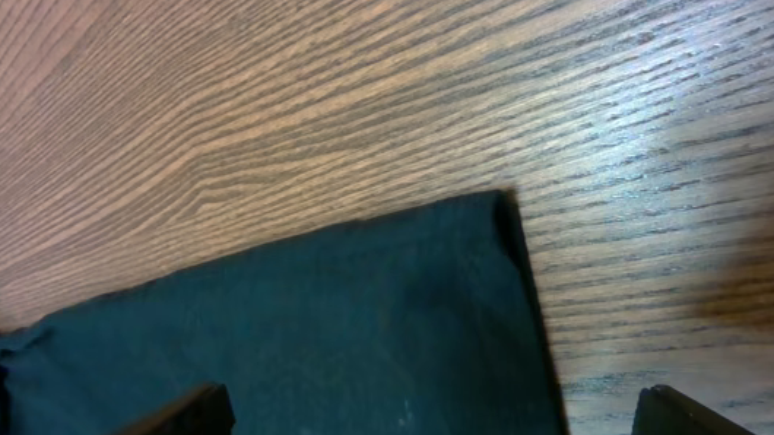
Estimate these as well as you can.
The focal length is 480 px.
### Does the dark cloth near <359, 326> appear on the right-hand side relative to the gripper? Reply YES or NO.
NO.

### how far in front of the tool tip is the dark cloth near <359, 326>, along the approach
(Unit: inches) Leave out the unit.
2.5

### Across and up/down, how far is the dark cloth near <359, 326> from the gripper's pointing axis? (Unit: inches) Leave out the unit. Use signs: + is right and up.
[-1.0, -1.0]

